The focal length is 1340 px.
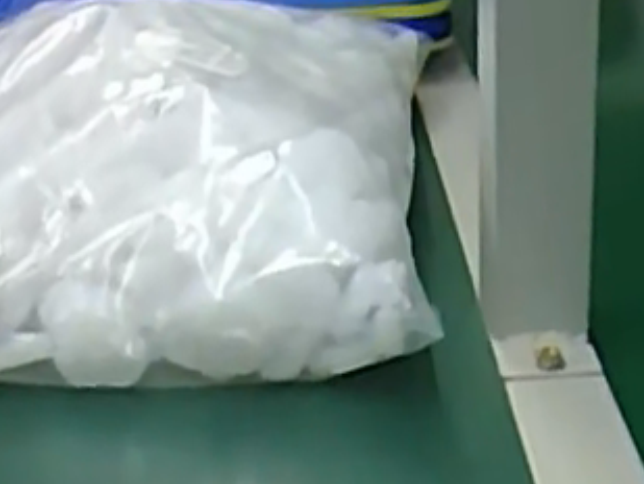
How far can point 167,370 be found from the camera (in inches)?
21.21

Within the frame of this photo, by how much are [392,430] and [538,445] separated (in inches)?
2.46

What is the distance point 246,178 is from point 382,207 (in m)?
0.06

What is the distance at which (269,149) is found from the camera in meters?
0.56

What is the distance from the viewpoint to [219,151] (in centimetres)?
56.5

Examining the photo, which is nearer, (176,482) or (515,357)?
(176,482)

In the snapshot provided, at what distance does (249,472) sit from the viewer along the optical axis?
493 mm

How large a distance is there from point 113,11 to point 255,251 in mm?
193

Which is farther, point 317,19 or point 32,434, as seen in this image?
point 317,19

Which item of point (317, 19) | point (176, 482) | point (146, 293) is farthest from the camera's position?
point (317, 19)

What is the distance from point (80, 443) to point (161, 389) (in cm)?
4.0

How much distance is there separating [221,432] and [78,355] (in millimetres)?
66

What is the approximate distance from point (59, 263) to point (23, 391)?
53 mm

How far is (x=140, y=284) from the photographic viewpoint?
547 mm

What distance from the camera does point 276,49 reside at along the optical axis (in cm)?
64.4

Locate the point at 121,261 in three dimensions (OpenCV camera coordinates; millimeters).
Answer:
(-82, 8, 543)

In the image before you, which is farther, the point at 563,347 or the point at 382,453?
the point at 563,347

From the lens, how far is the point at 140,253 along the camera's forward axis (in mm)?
542

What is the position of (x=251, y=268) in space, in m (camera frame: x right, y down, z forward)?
(-0.027, 0.010, 0.516)

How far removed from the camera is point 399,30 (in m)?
0.77

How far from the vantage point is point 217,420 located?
1.711 feet

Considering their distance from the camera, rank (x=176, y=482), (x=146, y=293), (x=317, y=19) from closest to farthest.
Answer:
(x=176, y=482)
(x=146, y=293)
(x=317, y=19)

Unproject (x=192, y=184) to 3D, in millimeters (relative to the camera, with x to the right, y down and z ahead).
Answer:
(-53, -24, 550)
